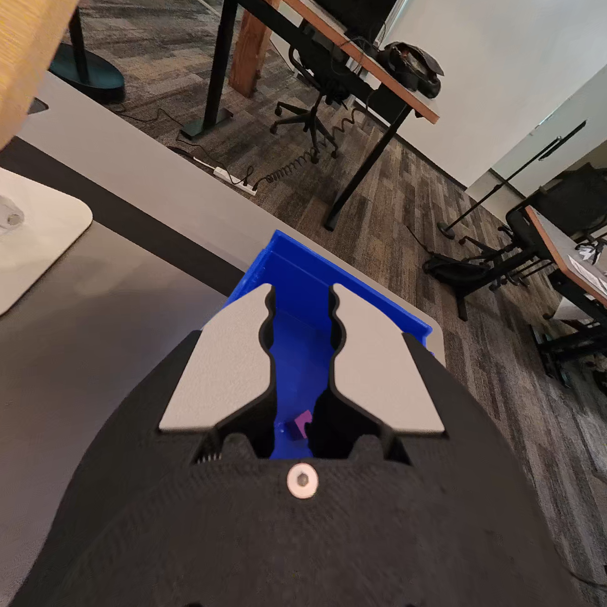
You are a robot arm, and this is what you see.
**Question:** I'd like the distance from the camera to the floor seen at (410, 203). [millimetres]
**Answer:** ~2762 millimetres

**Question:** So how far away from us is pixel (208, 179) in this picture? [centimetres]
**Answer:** ~40.4 centimetres

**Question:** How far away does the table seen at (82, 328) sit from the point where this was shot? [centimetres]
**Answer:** ~22.9 centimetres

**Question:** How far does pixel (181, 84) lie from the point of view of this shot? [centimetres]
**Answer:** ~183.5 centimetres

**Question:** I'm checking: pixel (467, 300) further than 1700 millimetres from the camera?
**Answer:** yes

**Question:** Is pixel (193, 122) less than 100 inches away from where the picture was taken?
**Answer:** yes

